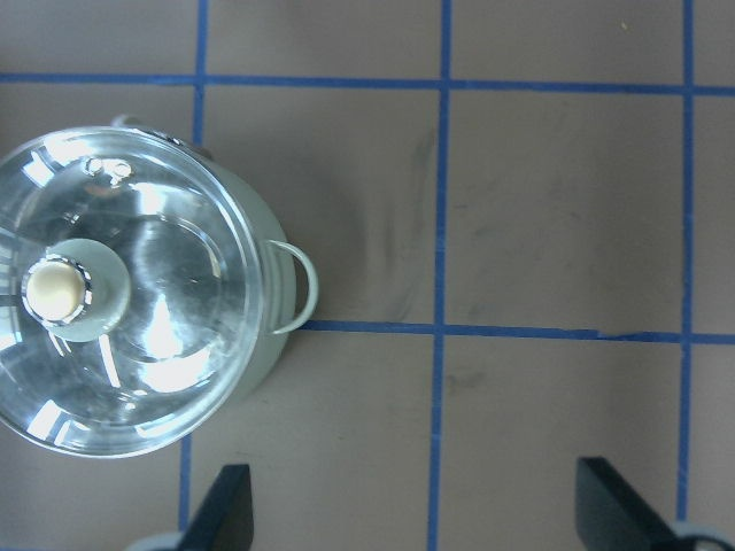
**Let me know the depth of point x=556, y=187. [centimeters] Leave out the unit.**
51.4

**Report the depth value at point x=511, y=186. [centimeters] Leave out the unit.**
51.5

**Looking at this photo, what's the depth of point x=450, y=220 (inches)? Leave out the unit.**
20.3

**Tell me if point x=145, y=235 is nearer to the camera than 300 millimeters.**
no

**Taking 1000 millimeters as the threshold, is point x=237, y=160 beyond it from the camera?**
no

